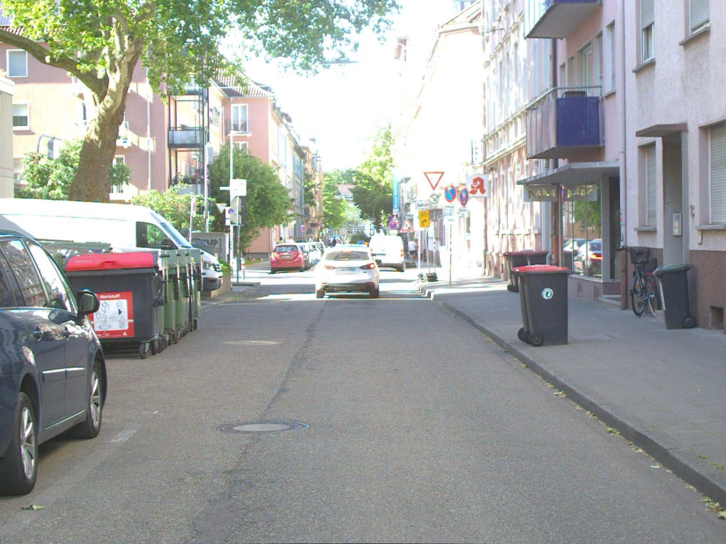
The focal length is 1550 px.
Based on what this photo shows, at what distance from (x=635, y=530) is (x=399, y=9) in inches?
1665

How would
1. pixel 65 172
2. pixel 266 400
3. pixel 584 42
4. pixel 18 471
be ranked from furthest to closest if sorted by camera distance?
pixel 65 172, pixel 584 42, pixel 266 400, pixel 18 471

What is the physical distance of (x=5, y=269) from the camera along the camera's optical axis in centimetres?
981

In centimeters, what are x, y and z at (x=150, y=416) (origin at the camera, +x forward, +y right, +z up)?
(1357, -186, -126)

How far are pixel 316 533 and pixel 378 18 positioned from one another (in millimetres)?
42299

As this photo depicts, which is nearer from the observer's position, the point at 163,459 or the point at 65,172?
the point at 163,459

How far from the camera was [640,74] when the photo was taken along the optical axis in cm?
2798

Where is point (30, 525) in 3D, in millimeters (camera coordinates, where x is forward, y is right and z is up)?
(8540, -1828, -1387)

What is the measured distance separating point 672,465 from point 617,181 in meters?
20.7

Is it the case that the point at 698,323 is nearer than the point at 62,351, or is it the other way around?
the point at 62,351

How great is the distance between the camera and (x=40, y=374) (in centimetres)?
933

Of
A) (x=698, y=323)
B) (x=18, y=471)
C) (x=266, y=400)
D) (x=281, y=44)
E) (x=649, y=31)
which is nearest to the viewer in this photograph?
(x=18, y=471)

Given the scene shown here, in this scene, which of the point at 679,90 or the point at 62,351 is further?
the point at 679,90

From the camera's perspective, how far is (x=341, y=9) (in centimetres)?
5014

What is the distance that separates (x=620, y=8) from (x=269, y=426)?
1919 centimetres

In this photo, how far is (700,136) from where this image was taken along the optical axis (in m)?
22.9

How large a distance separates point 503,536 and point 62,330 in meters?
3.54

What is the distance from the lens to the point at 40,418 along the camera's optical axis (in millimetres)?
9596

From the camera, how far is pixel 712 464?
10008 millimetres

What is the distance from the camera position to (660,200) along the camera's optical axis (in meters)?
27.0

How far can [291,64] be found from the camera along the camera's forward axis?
54746 millimetres

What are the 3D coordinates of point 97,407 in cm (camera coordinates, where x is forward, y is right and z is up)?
(1180, -202, -102)

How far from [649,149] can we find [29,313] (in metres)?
18.9
